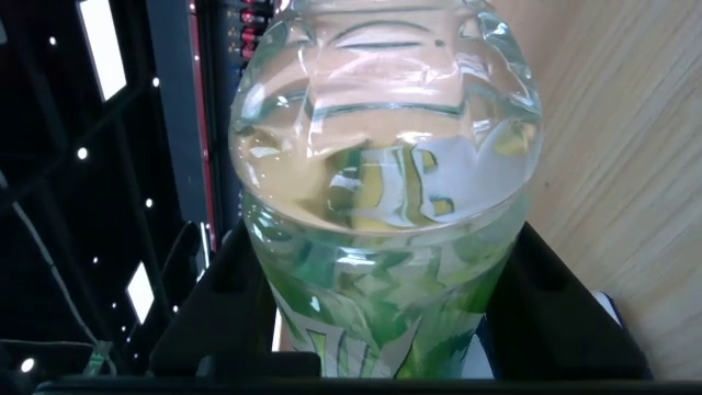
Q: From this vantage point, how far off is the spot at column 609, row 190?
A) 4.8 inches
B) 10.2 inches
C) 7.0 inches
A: C
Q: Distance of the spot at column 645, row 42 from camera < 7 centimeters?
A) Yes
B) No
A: B
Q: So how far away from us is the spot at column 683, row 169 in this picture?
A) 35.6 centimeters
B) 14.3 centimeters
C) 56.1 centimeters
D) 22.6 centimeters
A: B
